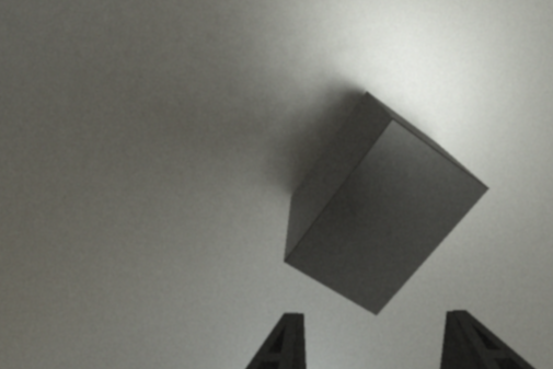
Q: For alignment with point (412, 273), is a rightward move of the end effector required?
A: yes
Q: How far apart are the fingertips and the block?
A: 6.2 cm
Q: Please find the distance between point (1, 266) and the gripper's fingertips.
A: 23.0 cm
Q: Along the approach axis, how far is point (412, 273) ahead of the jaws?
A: 6.1 cm
